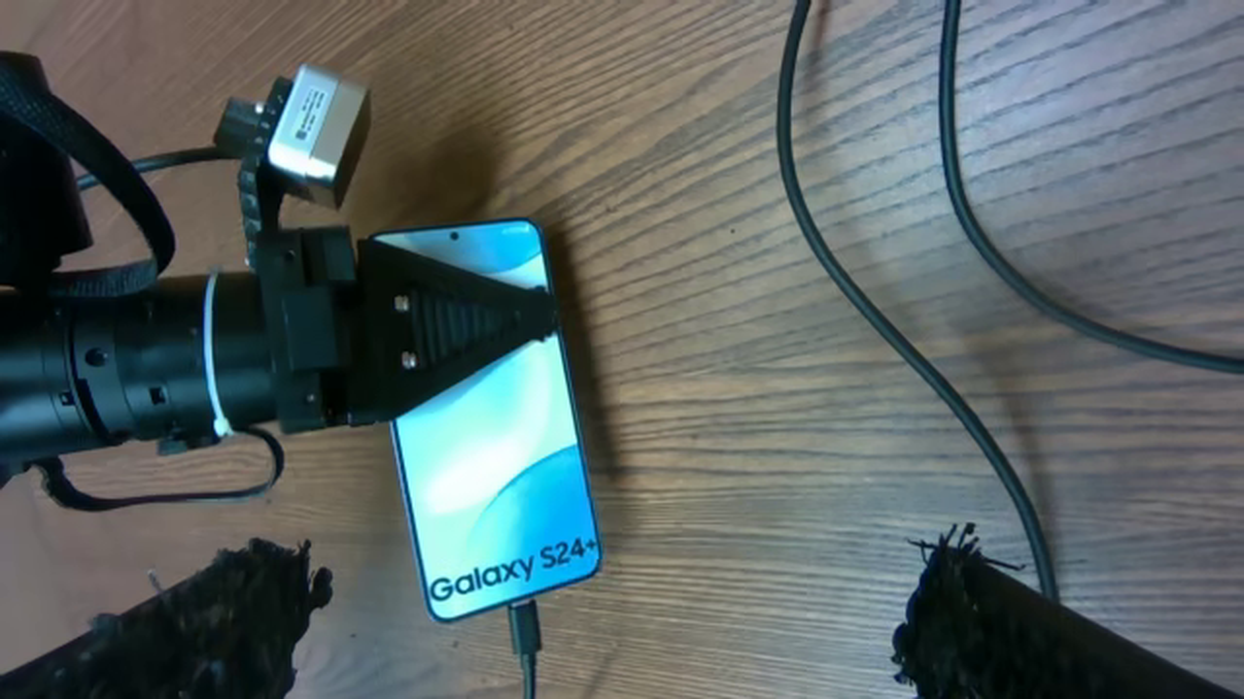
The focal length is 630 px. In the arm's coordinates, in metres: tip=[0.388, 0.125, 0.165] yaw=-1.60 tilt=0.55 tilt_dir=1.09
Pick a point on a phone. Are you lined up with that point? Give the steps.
Phone: at (486, 443)
Spot straight below the gripper: (836, 361)
Gap right in the image: about -0.123 m
Gap up in the image: about -0.036 m
Image right, in the arm's axes = (cos(yaw), sin(yaw)) = (cos(-1.60), sin(-1.60)) = (-0.029, -1.000)
Image up, in the arm's axes = (-sin(yaw), cos(yaw)) = (1.000, -0.029)
Move = gap right * image right + gap up * image up = -0.123 * (-0.029, -1.000) + (-0.036) * (1.000, -0.029) = (-0.032, 0.124) m
New position = tip + move = (0.388, 0.125) + (-0.032, 0.124) = (0.356, 0.249) m
Length of the move = sqrt((-0.032)^2 + 0.124^2) = 0.128 m
Lined up (within 0.02 m)? 0.128 >= 0.02, so no
